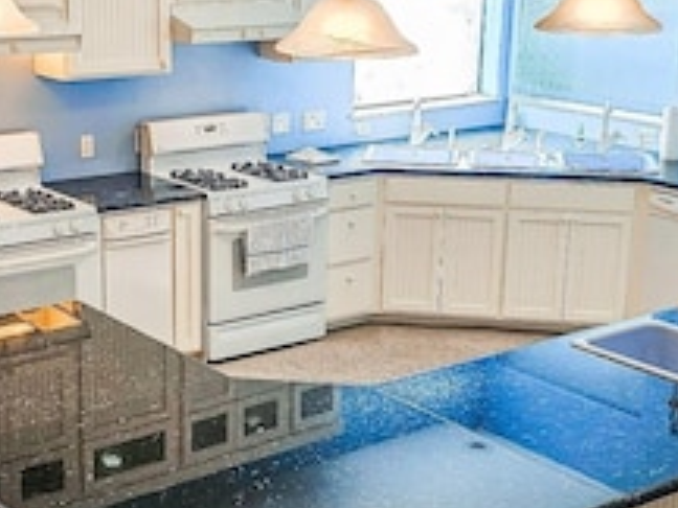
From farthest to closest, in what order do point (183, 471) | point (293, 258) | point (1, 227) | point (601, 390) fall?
1. point (293, 258)
2. point (1, 227)
3. point (601, 390)
4. point (183, 471)

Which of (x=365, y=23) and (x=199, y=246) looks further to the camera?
(x=199, y=246)

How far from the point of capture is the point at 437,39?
25.6 ft

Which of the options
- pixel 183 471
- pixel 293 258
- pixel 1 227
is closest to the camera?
pixel 183 471

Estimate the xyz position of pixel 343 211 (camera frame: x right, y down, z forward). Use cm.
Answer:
(2, -22, 674)

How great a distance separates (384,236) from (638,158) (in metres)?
1.48

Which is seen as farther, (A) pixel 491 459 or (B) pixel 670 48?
(B) pixel 670 48

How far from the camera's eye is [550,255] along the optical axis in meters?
6.80

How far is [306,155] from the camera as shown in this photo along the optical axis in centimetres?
699

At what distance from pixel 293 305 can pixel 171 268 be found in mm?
781

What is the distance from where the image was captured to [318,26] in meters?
3.29

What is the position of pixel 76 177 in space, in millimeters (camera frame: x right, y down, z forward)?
(-1332, -390, 6398)

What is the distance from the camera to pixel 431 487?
298cm

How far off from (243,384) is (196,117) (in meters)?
3.34

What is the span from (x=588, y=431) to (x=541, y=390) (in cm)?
31

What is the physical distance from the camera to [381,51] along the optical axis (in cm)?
331

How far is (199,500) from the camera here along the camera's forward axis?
286 cm

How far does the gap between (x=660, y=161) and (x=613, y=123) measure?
66 cm

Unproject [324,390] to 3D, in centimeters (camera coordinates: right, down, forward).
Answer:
(-4, 39, 358)

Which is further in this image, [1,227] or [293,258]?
[293,258]

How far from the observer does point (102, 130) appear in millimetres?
6433

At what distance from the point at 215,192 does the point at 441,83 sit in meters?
2.24

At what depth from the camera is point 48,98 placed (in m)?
6.18
